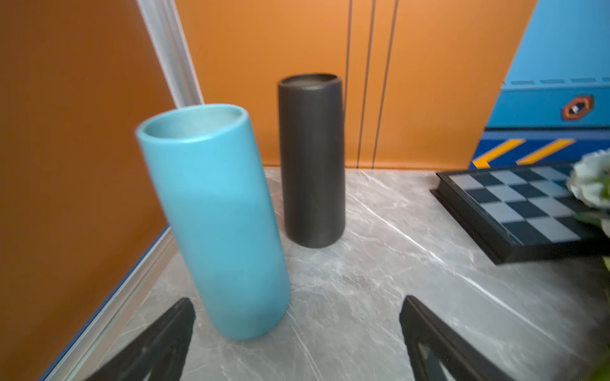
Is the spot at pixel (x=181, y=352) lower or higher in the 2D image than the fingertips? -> Lower
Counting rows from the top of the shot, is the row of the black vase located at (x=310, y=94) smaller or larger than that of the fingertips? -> Smaller
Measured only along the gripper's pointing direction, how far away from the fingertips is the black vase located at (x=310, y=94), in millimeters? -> 162
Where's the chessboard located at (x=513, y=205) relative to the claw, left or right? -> right
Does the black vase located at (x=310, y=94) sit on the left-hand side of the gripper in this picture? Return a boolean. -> False
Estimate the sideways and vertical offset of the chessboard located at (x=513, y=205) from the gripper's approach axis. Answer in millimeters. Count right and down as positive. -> (310, 73)
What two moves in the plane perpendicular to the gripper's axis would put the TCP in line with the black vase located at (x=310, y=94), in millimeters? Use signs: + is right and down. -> (11, -69)
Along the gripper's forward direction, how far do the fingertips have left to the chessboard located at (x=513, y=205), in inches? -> 7.9
